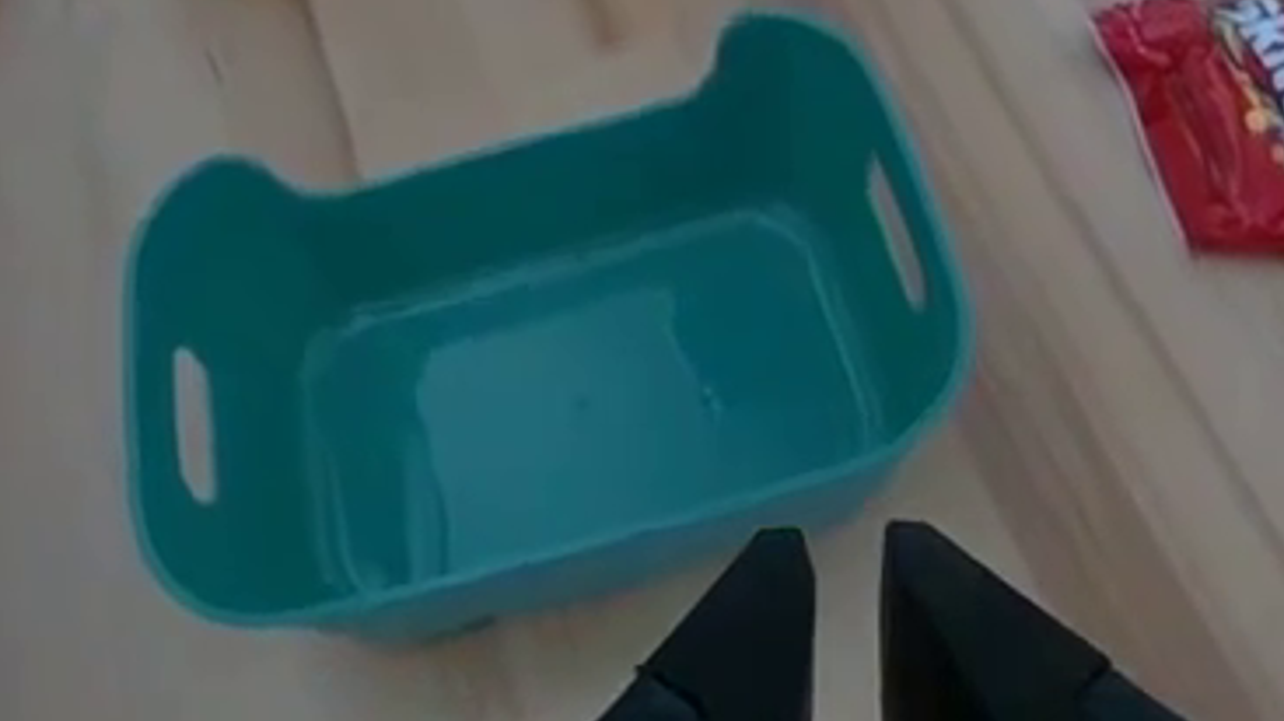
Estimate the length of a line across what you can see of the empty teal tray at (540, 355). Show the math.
True span: about 15.5 cm
Opposite edges: (127, 449), (942, 231)
Apparent span = sqrt((942 - 127)^2 + (449 - 231)^2) = 844 px
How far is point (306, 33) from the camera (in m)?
0.325
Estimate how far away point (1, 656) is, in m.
0.258
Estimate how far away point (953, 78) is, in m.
0.296
